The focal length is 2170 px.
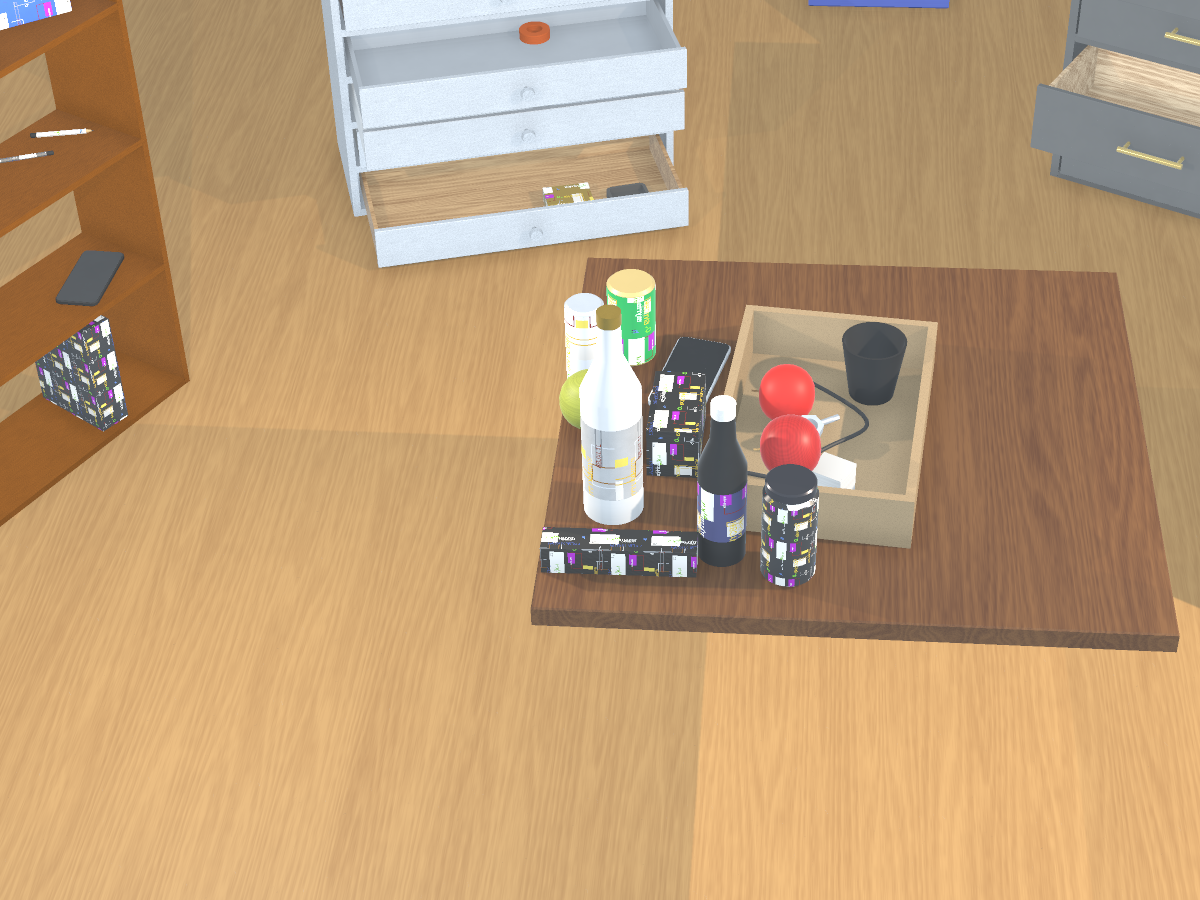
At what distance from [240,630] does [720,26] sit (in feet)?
7.151

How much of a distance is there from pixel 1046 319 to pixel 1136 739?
67.7 centimetres

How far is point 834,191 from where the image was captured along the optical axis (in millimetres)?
4478

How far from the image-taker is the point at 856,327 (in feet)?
9.522

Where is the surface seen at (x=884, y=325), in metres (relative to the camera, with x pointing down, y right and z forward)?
(-0.166, 0.380, 2.903)

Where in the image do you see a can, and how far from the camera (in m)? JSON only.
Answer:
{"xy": [635, 313], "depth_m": 2.931}

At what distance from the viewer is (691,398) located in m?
2.809

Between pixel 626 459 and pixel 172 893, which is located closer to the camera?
pixel 626 459

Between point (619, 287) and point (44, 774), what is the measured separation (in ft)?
3.813

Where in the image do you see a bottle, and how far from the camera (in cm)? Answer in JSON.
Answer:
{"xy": [611, 428], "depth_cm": 263.5}

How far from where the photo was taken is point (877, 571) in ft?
8.704

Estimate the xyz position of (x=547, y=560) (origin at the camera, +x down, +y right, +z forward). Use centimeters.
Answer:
(13.5, -6.4, 265.2)

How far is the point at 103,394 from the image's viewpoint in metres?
3.854

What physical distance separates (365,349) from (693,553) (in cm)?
159.2

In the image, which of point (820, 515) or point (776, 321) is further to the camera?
point (776, 321)

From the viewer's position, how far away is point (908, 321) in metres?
2.929

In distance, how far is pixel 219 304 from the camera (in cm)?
421.4

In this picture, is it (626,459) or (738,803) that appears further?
(738,803)

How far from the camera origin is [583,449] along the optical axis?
268.6cm
